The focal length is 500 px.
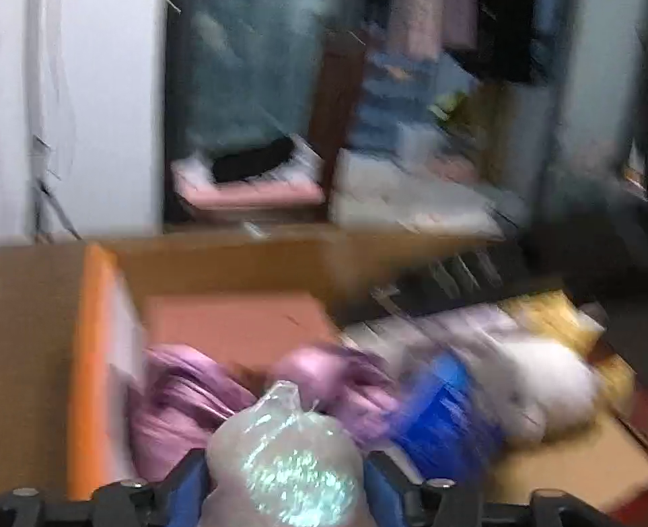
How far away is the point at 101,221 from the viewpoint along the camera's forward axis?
64.26 inches

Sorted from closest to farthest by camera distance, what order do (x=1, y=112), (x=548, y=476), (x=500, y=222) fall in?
(x=548, y=476)
(x=1, y=112)
(x=500, y=222)

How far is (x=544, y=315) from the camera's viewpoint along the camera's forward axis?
0.299 metres

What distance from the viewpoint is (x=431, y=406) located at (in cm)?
20.8

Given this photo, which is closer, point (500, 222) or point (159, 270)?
point (159, 270)

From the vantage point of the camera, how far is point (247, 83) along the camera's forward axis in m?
1.820

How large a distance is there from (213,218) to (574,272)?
1330 mm

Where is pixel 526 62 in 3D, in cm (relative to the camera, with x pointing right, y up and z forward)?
(133.9, 136.5, 297.6)

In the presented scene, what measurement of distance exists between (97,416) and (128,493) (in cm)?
7.0

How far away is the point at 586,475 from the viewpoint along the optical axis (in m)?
0.235

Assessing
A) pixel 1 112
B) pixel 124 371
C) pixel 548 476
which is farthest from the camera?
pixel 1 112

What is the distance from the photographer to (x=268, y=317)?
28.6cm

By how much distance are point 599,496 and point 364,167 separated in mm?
3117

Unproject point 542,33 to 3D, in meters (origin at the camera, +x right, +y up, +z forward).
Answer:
(1.442, 1.568, 2.880)

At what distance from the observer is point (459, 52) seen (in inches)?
119.05

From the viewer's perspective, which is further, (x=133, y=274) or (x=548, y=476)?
(x=133, y=274)

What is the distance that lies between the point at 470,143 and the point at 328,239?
347.8cm

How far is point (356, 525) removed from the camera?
0.124 meters

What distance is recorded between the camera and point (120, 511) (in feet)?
0.263

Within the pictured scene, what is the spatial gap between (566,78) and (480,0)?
3.627 ft

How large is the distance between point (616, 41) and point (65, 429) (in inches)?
103.52

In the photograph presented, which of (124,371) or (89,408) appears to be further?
(124,371)

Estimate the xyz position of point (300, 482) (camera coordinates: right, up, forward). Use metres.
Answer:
(-0.006, -0.059, 0.127)
